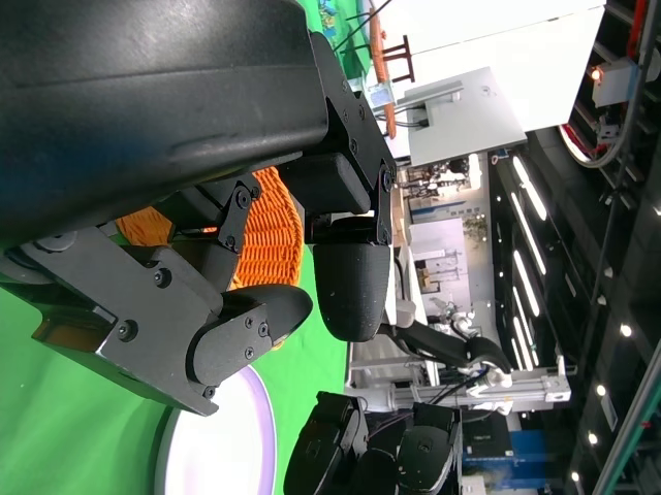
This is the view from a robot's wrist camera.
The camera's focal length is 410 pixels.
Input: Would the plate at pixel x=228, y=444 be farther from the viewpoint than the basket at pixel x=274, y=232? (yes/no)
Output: no
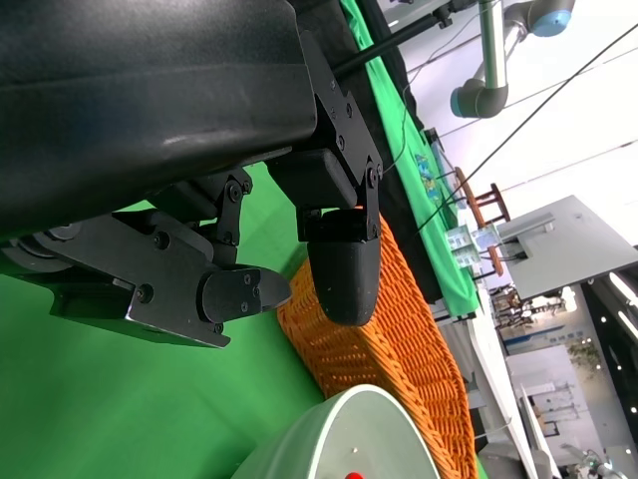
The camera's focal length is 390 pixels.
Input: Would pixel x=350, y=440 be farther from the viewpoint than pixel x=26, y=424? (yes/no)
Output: yes
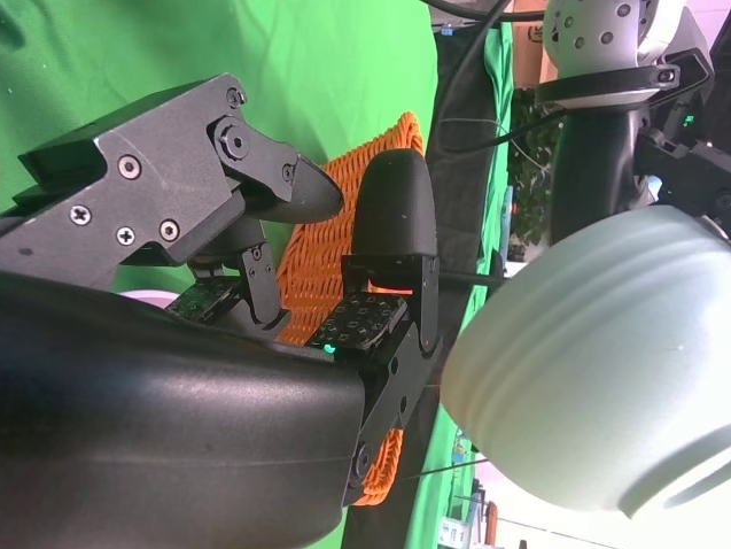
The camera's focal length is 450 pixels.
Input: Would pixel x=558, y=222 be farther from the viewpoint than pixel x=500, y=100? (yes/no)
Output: no
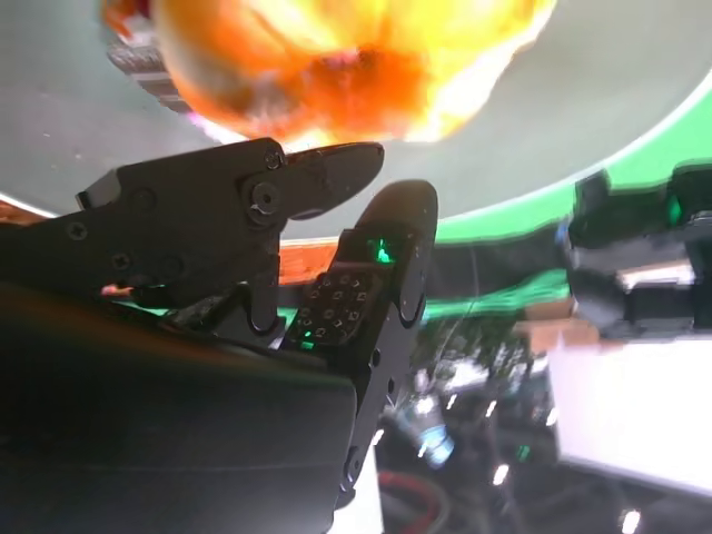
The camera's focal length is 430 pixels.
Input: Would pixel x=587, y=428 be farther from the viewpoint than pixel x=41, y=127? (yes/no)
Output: yes
